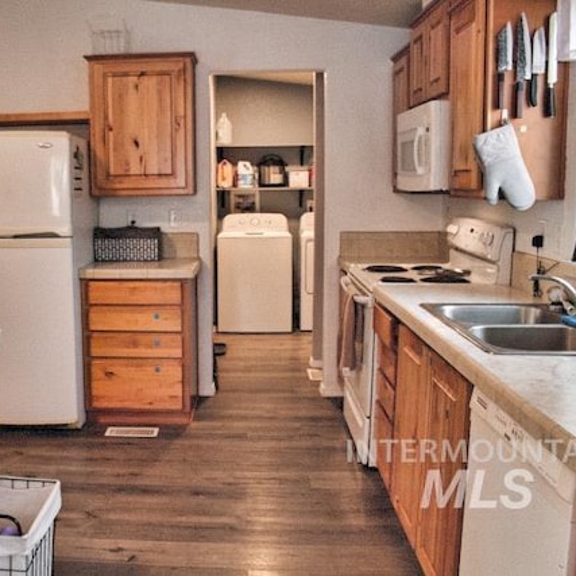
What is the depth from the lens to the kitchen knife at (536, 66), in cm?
247.7
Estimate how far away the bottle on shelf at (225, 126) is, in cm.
646.5
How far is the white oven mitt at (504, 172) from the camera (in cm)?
249.8
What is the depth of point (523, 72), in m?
2.494
